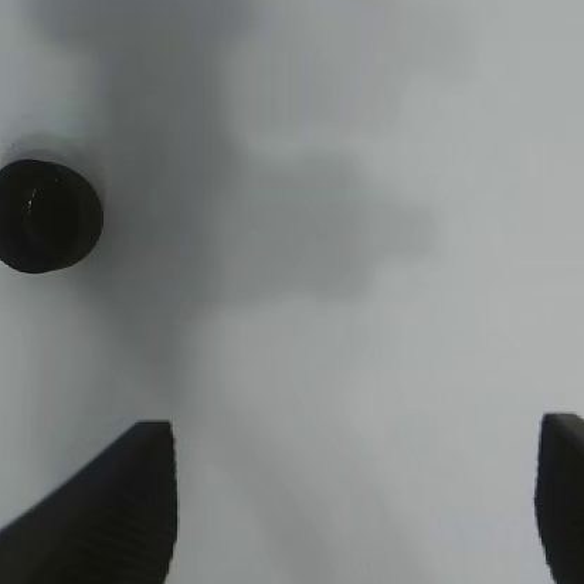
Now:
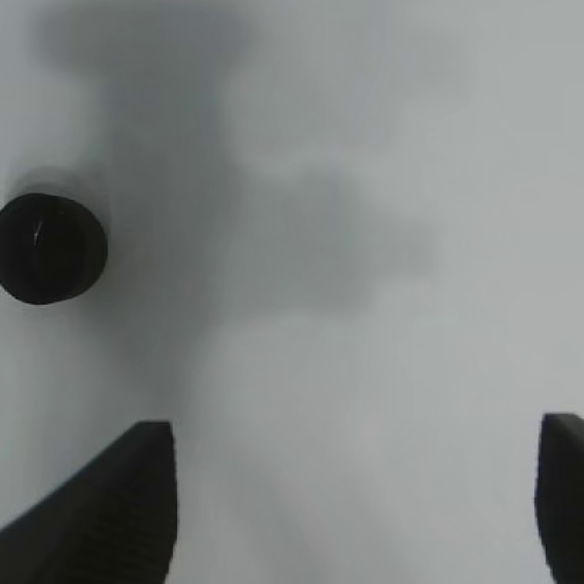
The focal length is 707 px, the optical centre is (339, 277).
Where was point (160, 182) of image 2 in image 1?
[157, 151]
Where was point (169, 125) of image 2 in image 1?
[166, 94]
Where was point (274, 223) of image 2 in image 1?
[271, 196]
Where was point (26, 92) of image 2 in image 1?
[20, 57]
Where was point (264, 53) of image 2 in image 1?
[264, 22]
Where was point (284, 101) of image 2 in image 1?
[283, 72]
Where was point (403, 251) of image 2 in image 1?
[400, 227]
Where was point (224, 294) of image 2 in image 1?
[219, 266]
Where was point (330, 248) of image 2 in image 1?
[328, 223]
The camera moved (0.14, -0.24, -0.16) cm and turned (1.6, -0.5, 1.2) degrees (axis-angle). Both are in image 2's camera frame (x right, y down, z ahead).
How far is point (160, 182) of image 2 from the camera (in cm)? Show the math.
In image 1: (157, 151)
Lens distortion: small
Corrected for the turn = (157, 151) rotated by (-1.6, 0.5, -1.2) degrees = (162, 175)
Shift in y = 175 - 182 = -7 px, too small to triangulate
Depth ≈ 34.3 cm
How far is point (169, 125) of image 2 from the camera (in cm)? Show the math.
In image 1: (166, 94)
Lens distortion: small
Corrected for the turn = (166, 94) rotated by (-1.6, 0.5, -1.2) degrees = (170, 119)
Shift in y = 119 - 125 = -6 px, too small to triangulate
Depth ≈ 34.2 cm
